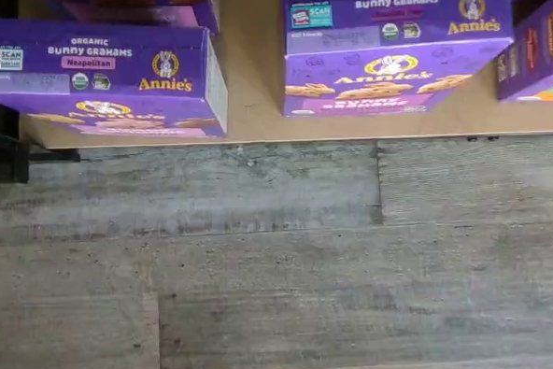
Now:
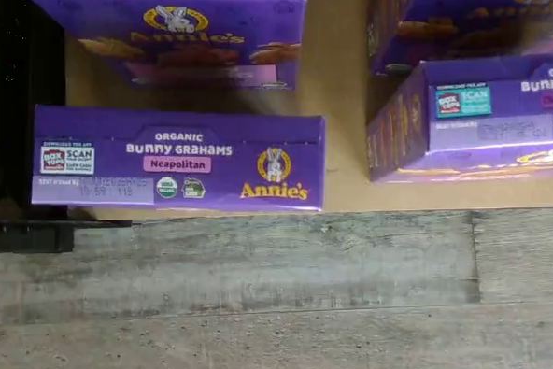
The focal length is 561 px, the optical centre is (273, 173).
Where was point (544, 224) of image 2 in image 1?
[438, 158]
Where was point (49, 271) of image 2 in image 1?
[7, 200]
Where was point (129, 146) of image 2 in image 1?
[50, 48]
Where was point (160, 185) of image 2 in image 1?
[74, 79]
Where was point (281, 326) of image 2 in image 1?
[212, 246]
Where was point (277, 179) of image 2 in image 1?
[168, 75]
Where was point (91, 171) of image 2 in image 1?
[19, 68]
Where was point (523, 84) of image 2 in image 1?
[357, 3]
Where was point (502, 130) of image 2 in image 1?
[340, 38]
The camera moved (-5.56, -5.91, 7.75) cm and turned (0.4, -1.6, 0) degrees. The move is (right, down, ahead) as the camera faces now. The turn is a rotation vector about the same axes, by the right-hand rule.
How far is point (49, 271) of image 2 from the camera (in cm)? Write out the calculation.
Match in image 1: (7, 200)
Lens distortion: small
Without the rotation = (7, 200) rotated by (-0.4, 1.6, 0) degrees = (26, 204)
Shift in y = 204 - 271 = -67 px
Pixels from centre = 204 - 173 = 31 px
Depth = (focal length · move down - pixels from centre · move ahead) / shift = (561 · (-5.91) - 31 · 7.75) / (-67) = (-3315.51 - 240.25) / (-67) = -3555.76 / (-67) = 53.1 cm
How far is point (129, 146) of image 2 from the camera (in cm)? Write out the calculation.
Match in image 1: (50, 48)
Lens distortion: small
Without the rotation = (50, 48) rotated by (-0.4, 1.6, 0) degrees = (68, 53)
Shift in y = 53 - 146 = -93 px
Pixels from centre = 53 - 173 = -120 px
Depth = (focal length · move down - pixels from centre · move ahead) / shift = (561 · (-5.91) - (-120) · 7.75) / (-93) = (-3315.51 - (-930)) / (-93) = -2385.51 / (-93) = 25.7 cm
